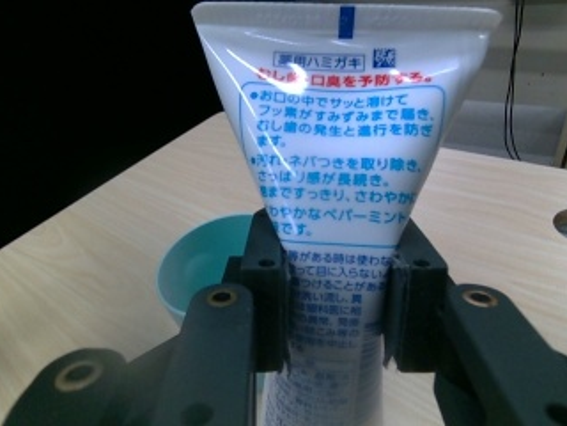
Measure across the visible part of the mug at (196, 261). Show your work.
Real size ~ 7.9 cm
Edge pixels: (161, 301), (241, 213)
Apparent size = sqrt((241 - 161)**2 + (301 - 213)**2) = 119 px
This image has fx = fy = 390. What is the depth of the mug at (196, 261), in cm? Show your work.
Depth = focal length * real size / apparent size = 390 * 7.9 / 119 = 25.9 cm
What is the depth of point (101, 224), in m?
0.471
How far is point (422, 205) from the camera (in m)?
0.390
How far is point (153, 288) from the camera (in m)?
0.367
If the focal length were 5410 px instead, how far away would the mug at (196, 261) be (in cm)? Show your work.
Depth = focal length * real size / apparent size = 5410 * 7.9 / 119 = 359.2 cm
